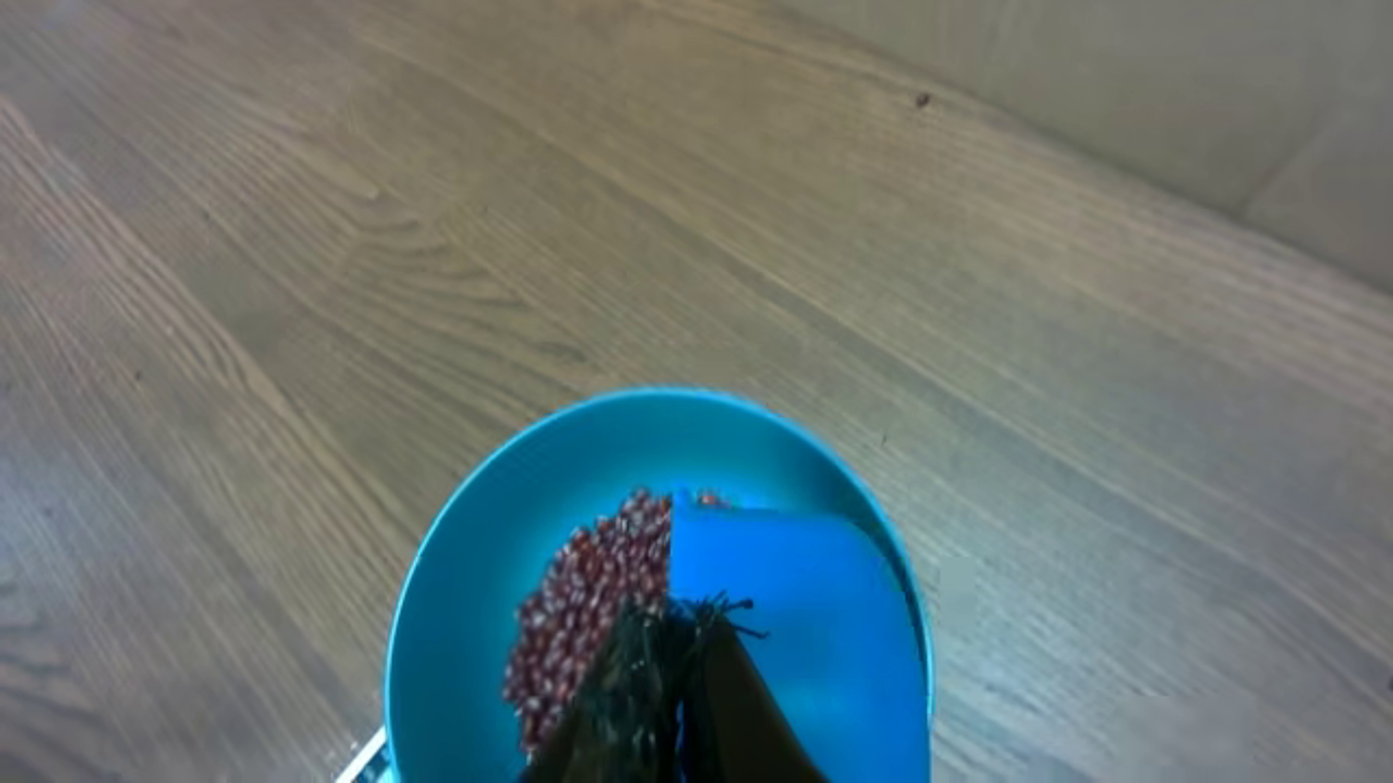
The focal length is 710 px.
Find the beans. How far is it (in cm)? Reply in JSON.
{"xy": [569, 620], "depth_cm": 26.3}
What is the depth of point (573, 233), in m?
0.401
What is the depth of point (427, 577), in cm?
23.5
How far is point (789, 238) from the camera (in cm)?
37.9
